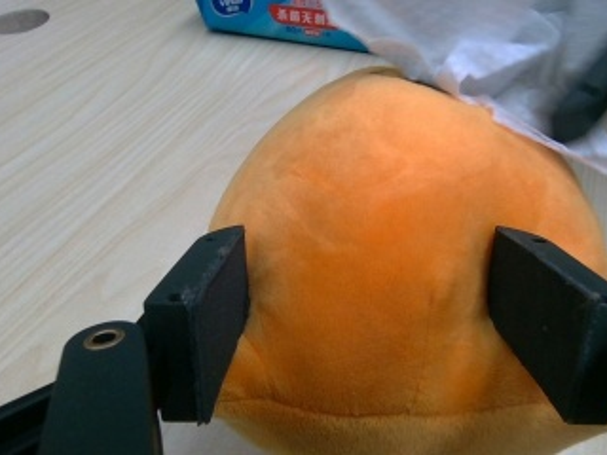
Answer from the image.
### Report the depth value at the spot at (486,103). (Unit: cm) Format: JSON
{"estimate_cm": 12.6}

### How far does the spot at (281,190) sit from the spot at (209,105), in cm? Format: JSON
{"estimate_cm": 20.9}

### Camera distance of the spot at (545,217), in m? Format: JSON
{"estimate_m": 0.096}

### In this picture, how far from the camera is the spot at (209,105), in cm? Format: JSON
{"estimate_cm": 28.2}

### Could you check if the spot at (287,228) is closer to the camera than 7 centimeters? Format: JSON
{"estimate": false}

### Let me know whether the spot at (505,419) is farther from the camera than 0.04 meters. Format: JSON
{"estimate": true}

